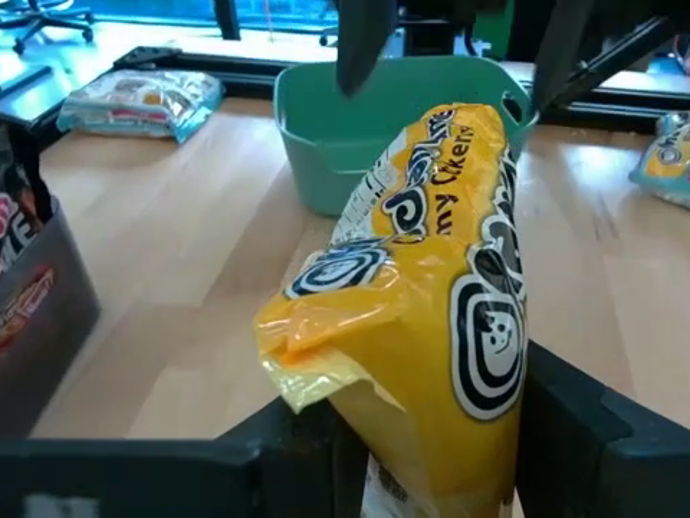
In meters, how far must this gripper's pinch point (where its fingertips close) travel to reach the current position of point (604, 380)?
0.22

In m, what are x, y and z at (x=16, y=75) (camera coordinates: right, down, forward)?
(-1.876, -1.052, 2.846)

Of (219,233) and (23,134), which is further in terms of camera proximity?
(219,233)

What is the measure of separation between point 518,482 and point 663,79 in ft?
2.10

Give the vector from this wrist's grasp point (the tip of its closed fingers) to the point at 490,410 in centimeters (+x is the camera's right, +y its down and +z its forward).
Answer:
(0.3, 0.4, -3.6)

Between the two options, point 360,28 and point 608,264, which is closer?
point 360,28

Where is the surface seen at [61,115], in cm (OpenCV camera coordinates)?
(-28.8, -14.6, 50.1)

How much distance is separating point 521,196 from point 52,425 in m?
0.38

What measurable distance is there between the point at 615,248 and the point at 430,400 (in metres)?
0.35

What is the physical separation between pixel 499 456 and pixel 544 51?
0.445ft

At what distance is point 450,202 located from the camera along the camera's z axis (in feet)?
0.29

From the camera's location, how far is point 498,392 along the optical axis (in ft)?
0.24

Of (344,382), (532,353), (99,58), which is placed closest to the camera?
(344,382)

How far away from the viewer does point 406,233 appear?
84 mm

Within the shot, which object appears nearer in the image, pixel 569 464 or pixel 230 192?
pixel 569 464

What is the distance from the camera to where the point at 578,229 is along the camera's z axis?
14.66 inches

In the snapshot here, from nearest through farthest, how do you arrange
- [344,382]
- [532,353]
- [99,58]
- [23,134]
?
1. [344,382]
2. [532,353]
3. [23,134]
4. [99,58]

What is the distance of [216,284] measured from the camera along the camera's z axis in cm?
34.5

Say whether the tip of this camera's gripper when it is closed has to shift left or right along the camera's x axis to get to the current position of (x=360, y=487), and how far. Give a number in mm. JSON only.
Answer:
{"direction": "left", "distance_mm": 18}

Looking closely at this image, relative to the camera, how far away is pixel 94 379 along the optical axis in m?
0.29

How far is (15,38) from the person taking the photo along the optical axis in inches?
125.33

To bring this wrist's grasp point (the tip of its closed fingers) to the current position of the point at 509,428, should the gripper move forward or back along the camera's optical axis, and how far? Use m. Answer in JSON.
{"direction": "back", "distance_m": 0.032}

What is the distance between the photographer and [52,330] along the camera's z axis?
282mm

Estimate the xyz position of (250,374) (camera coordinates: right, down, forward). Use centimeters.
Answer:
(-5.6, 7.0, 28.8)

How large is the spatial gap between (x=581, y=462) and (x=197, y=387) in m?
0.26

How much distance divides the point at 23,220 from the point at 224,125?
0.30m

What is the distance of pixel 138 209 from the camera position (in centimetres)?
41.6
